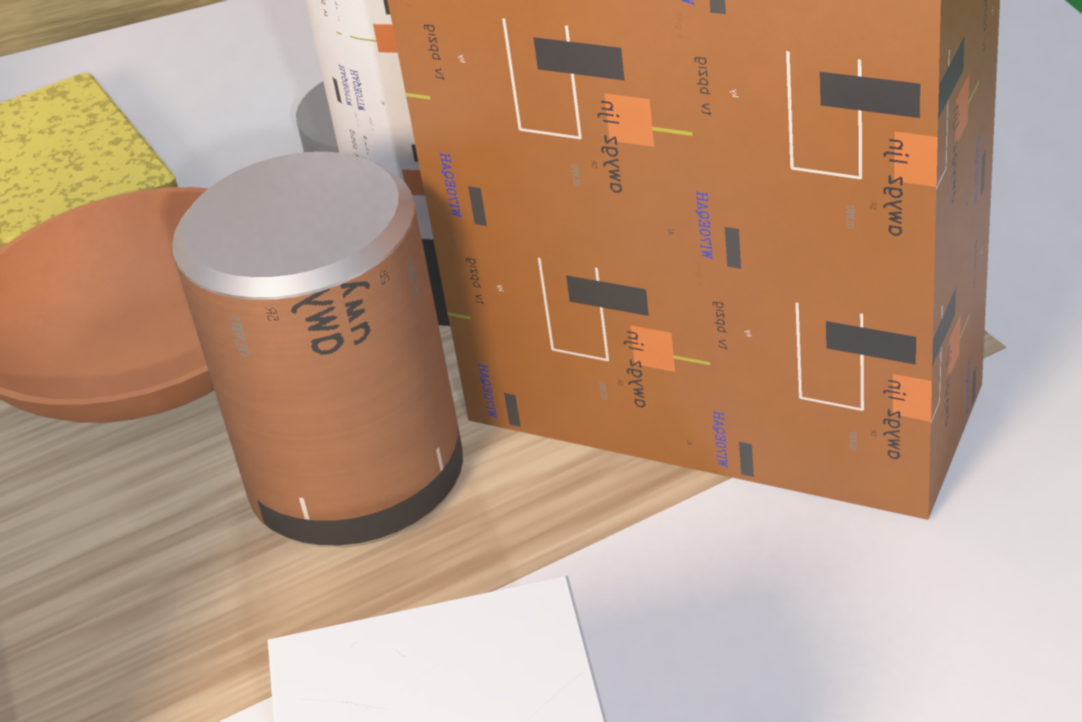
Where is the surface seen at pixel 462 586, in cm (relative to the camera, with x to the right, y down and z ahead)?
(-2.5, 7.1, 56.2)

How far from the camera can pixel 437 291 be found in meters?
0.658

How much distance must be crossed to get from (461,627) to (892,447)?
0.583 feet

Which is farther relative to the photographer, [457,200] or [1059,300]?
[1059,300]

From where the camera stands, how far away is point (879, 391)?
53.5 cm

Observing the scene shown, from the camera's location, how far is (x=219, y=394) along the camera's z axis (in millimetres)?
559

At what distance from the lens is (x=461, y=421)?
2.048 ft

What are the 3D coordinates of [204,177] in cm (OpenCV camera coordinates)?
(-14.5, -7.9, 77.1)

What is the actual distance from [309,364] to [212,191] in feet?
0.221

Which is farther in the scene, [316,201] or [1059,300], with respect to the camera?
[1059,300]

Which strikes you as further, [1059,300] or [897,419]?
[1059,300]

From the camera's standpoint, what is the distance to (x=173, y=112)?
81.7cm

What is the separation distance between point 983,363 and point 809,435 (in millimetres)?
93

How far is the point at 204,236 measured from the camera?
53.4cm

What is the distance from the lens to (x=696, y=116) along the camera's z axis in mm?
500

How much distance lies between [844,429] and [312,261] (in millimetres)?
170

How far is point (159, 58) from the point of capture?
86.0 cm
